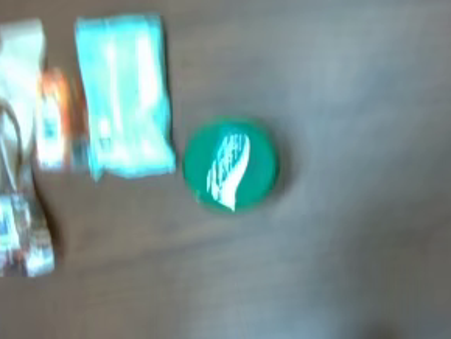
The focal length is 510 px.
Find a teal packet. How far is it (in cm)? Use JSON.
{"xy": [118, 42], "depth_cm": 41.8}
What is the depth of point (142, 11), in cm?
44.2
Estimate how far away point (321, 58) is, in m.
0.41
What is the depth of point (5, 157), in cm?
44.6
